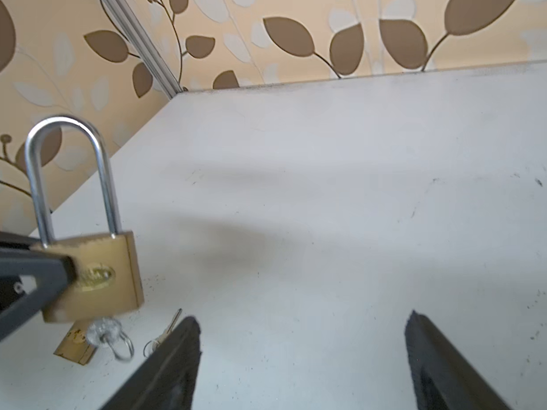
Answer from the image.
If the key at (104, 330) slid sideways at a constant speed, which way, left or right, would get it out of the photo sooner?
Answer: Left.
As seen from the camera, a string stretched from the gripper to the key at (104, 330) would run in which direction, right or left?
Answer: Left.
